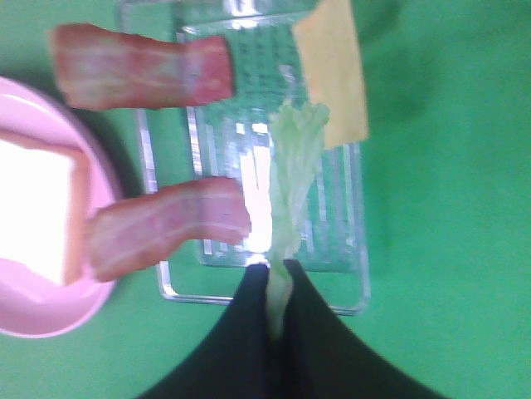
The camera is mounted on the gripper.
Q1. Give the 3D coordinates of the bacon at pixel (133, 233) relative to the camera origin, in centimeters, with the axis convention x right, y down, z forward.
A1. (-8.0, 2.9, 25.1)

